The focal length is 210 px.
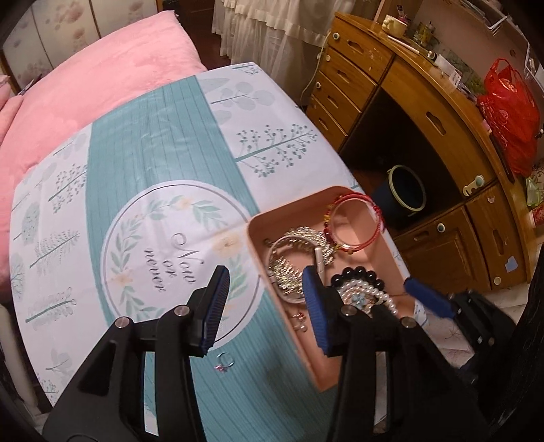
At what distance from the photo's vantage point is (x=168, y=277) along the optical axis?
204 millimetres

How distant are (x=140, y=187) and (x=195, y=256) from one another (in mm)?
124

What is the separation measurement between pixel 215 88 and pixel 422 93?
2.001 feet

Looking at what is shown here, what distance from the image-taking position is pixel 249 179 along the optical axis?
0.840 ft

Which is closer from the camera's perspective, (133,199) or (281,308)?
(281,308)

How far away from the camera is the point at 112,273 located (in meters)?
0.195

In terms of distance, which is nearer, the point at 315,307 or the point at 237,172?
the point at 315,307

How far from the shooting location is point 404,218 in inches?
33.91

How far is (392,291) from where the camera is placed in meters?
0.197

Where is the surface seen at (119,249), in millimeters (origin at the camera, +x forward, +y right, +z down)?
(207, -180, 44)

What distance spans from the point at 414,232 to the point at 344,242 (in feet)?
2.267

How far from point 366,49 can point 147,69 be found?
804 mm

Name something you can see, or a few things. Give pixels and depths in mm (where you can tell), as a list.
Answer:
- small silver ring [225,360]
- pearl string [367,292]
- pink bed [85,85]
- pink tray [258,238]: 215 mm
- blue bucket [406,190]: 890 mm

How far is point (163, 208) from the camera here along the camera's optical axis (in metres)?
0.232

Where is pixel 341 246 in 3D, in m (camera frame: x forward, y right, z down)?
(0.211, 0.079, 0.035)

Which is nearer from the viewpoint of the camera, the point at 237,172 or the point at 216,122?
the point at 237,172

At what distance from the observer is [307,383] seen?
172 millimetres

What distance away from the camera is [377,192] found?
95.4 centimetres
